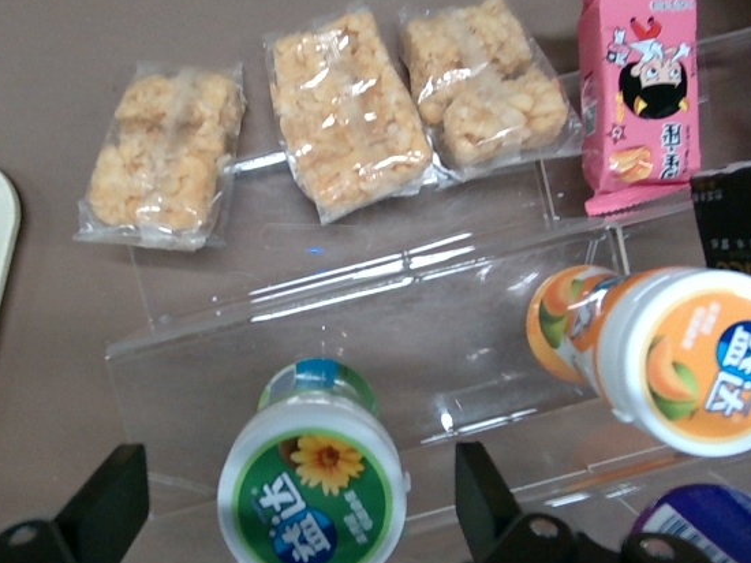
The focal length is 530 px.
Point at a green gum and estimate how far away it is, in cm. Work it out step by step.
Location: (310, 491)
Edges: (238, 437), (402, 530)
Apparent span = √((402 − 238)² + (530 − 437)²) = 189 px
True span ≈ 5.4 cm
Distance = focal length × true span ÷ apparent span = 530 × 5.4 ÷ 189 = 15.1 cm
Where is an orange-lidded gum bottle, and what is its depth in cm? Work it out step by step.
Location: (688, 355)
Edges: (647, 431), (649, 271)
Apparent span = √((649 − 647)² + (431 − 271)²) = 160 px
True span ≈ 4.8 cm
Distance = focal length × true span ÷ apparent span = 530 × 4.8 ÷ 160 = 15.9 cm
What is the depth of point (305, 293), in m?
0.315
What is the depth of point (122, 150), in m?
0.269
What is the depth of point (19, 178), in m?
0.313
